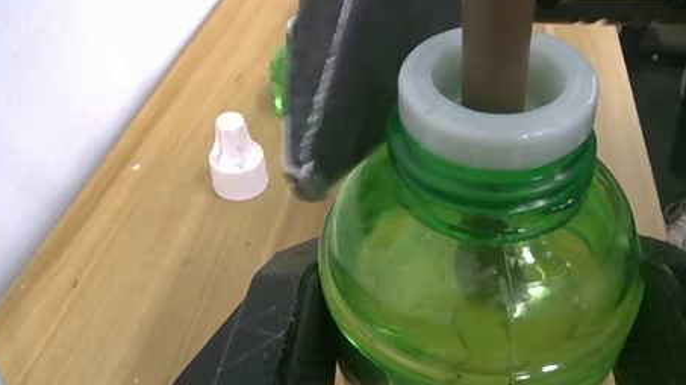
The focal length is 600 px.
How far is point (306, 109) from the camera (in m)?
0.071
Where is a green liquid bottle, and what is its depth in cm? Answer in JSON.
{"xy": [479, 296], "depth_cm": 6.8}
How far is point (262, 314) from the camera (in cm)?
7.0
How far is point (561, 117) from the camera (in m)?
0.061
